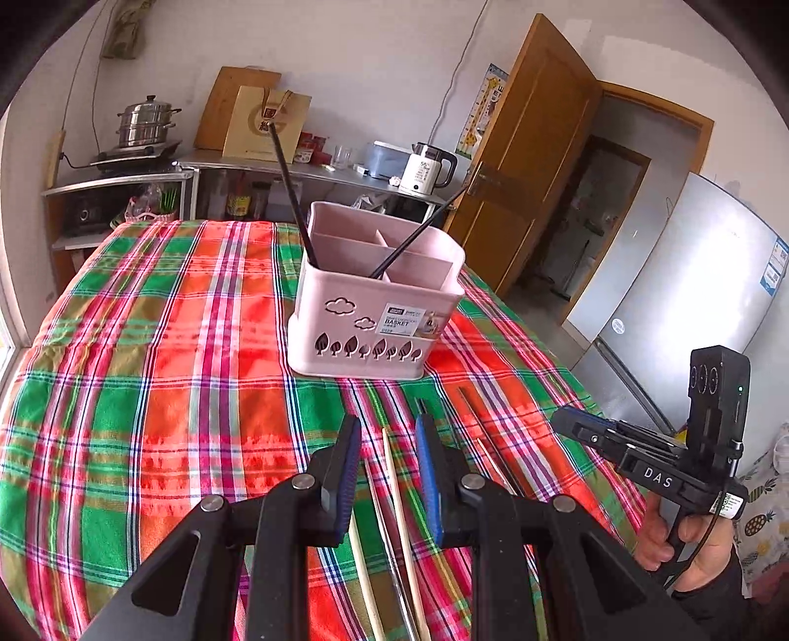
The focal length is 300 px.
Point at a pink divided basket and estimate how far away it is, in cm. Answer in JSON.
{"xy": [354, 326], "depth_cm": 26.7}
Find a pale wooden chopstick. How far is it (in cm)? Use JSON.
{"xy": [387, 446], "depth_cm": 25.0}
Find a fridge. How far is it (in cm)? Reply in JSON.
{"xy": [639, 350], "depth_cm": 78.1}
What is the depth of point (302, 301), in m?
0.250
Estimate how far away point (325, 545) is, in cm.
6.5
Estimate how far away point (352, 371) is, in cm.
30.0
